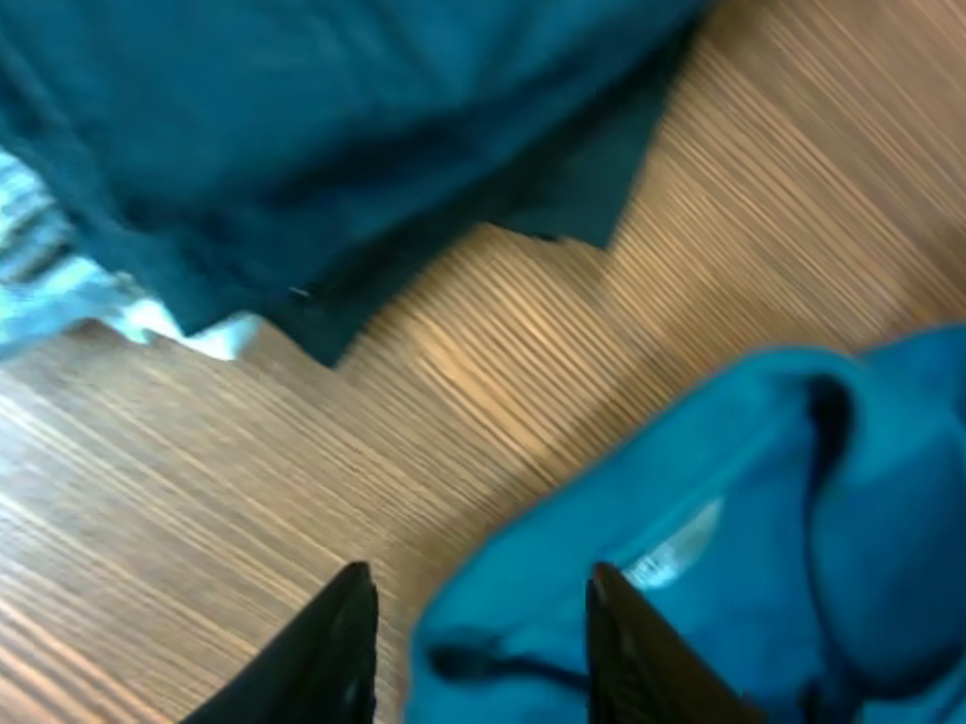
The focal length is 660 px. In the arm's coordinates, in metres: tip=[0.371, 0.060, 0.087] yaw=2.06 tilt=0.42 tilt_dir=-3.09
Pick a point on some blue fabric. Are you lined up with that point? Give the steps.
Blue fabric: at (902, 582)
Spot straight below the gripper: (419, 452)
Gap right in the image ≈ 0.146 m
Gap up in the image ≈ -0.039 m
Image right, in the arm's axes = (cos(yaw), sin(yaw)) = (cos(2.06), sin(2.06)) = (-0.470, 0.883)
Image up, in the arm's axes = (-sin(yaw), cos(yaw)) = (-0.883, -0.470)
Move = gap right × image right + gap up × image up = 0.146 × (-0.470, 0.883) + (-0.039) × (-0.883, -0.470) = (-0.034, 0.147) m
New position = tip + move = (0.371, 0.060) + (-0.034, 0.147) = (0.337, 0.207) m
Length of the move = √((-0.034)² + 0.147²) = 0.151 m
Lined up (within 0.02 m)? 0.151 ≥ 0.02, so no
